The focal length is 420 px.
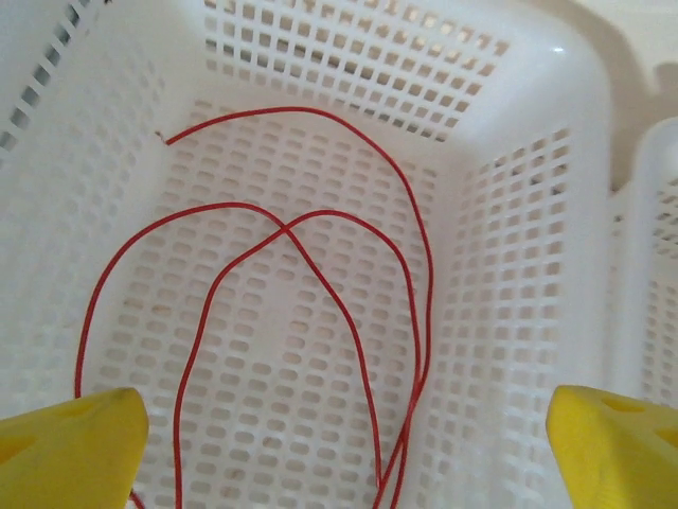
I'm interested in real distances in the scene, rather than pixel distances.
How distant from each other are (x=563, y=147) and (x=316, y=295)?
158mm

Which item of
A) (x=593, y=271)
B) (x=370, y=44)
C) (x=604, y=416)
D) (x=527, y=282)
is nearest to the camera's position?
(x=604, y=416)

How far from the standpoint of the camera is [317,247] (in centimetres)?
26.1

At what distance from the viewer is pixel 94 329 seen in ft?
0.737

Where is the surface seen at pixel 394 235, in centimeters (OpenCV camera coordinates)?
(3.6, -1.2, 27.2)

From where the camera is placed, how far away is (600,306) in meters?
0.177

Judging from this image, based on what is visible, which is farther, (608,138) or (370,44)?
(370,44)

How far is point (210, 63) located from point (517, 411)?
260 millimetres

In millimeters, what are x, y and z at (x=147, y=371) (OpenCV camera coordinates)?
(-106, 65, 228)

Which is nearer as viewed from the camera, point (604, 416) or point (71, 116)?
point (604, 416)

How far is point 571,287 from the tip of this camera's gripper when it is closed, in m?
0.140

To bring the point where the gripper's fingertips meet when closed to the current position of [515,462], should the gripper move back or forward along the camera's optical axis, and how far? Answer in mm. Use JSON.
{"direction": "forward", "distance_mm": 90}

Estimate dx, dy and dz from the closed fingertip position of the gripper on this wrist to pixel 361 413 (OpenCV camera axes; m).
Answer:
(0.011, 0.059, 0.152)

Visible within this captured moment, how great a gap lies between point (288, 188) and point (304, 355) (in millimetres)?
104

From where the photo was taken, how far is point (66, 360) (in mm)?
213

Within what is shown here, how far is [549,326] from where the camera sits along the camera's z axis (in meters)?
0.190

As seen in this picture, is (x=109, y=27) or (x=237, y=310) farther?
(x=237, y=310)

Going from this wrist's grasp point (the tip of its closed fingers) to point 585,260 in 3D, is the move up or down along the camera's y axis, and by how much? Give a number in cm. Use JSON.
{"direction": "up", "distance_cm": 3.2}

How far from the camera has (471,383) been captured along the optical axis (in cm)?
22.1

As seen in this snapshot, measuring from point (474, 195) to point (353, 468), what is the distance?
7.05 inches

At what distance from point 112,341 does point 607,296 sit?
0.248 m

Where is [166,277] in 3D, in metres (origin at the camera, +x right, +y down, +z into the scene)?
(-0.100, 0.014, 0.240)

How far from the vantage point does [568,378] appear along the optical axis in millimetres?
175

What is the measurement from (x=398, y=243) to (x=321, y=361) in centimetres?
8.9

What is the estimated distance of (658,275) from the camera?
0.307 m

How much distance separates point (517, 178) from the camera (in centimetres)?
23.6

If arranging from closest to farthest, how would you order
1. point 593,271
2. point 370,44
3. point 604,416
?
point 604,416 → point 593,271 → point 370,44
